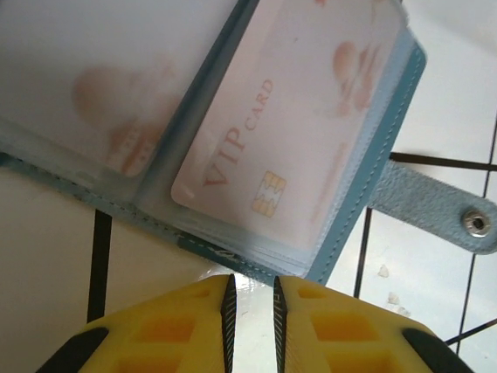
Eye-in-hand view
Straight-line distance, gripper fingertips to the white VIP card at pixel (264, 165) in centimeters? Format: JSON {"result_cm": 3.4}
